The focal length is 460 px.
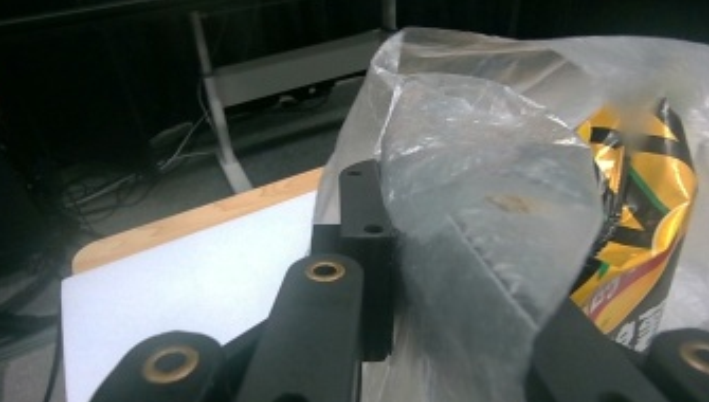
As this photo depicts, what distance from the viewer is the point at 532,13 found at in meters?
1.539

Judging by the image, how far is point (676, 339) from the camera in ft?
0.206

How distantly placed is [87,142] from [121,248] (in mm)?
1448

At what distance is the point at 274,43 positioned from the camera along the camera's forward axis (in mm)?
1935

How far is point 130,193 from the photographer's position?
5.697 feet

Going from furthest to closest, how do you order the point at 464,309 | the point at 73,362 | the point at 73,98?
1. the point at 73,98
2. the point at 73,362
3. the point at 464,309

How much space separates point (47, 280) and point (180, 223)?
1143 mm

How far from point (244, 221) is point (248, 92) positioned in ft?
4.627

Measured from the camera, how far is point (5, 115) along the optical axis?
5.309 feet

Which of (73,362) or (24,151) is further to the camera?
(24,151)

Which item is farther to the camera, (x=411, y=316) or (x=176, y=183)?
(x=176, y=183)

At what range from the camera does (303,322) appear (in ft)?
0.214

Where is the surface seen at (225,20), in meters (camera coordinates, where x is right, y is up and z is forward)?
(-0.495, 0.694, 1.780)

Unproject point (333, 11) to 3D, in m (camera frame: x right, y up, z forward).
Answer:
(-0.090, 0.806, 1.975)

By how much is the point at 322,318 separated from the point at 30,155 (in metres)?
2.019

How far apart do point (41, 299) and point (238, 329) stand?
125.0cm

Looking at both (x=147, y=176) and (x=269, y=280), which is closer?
(x=269, y=280)

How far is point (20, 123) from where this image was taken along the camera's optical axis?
166.0cm

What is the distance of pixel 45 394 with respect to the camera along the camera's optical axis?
1039mm

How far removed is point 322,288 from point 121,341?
0.322 metres

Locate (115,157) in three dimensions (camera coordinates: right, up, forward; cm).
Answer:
(-86.2, 15.6, 166.1)

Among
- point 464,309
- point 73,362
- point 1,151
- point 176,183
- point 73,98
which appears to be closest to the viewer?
point 464,309

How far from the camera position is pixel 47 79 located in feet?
5.030
